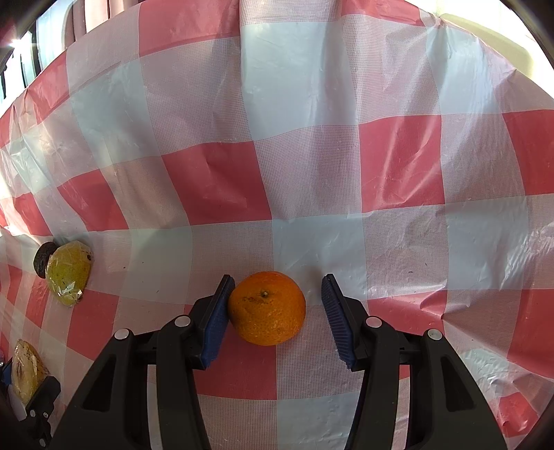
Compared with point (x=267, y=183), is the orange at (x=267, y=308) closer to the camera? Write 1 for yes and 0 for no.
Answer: 1
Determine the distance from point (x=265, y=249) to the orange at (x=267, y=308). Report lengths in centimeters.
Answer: 5.0
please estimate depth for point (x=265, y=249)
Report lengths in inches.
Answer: 5.3
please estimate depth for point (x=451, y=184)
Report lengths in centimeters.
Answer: 9.4
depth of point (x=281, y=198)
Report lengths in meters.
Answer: 0.122
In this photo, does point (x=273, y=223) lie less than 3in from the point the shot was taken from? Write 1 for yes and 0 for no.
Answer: 0
